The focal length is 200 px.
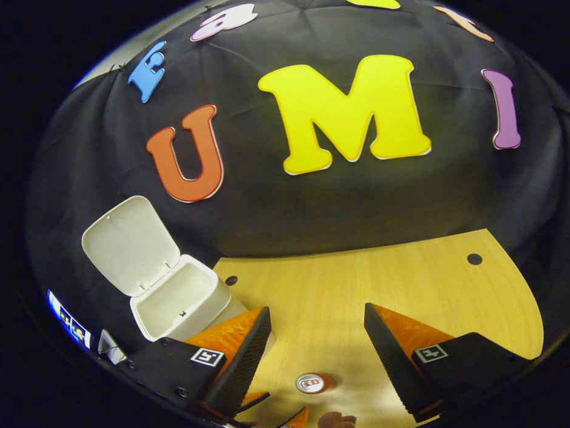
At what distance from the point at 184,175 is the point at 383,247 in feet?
2.27

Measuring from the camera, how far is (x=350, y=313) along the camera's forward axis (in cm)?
41.2

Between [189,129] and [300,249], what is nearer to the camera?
[189,129]

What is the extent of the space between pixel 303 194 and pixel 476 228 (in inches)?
24.21

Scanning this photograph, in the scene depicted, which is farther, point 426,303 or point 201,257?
point 201,257

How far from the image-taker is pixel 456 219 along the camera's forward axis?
42.1cm

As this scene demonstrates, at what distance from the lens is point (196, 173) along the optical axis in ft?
1.77

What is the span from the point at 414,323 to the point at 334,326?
386 mm

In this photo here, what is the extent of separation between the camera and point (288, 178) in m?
0.47

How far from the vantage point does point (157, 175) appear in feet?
1.85

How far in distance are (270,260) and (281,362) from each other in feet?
1.35

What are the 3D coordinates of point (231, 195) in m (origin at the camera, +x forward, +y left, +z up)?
(0.545, 0.155, 0.059)

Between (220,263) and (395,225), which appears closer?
(395,225)

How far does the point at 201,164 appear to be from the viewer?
1.704 feet

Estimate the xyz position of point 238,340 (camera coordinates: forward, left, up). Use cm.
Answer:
(9.3, 3.3, -8.6)

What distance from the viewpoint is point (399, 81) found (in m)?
0.27

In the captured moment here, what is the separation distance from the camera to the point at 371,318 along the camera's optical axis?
0.12m
